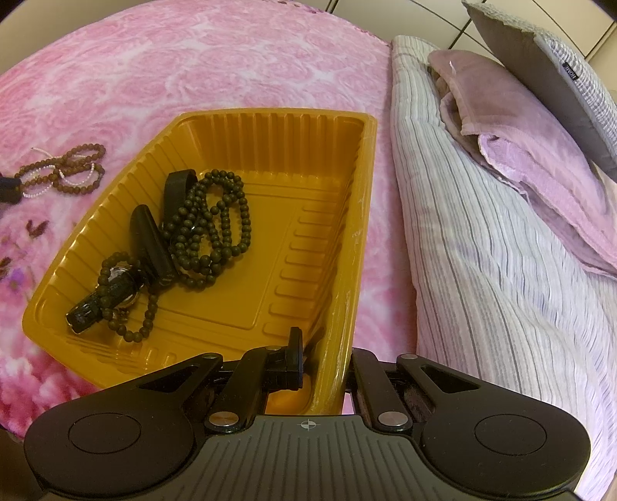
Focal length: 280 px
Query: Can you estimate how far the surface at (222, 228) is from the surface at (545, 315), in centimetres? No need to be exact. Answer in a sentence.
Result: I'd say 32 centimeters.
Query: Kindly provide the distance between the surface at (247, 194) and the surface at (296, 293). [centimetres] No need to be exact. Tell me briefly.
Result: 12 centimeters or so.
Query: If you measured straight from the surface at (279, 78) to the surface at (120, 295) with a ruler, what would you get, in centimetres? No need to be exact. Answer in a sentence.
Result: I'd say 47 centimeters.
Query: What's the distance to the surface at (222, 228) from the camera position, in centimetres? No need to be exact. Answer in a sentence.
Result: The depth is 23 centimeters.
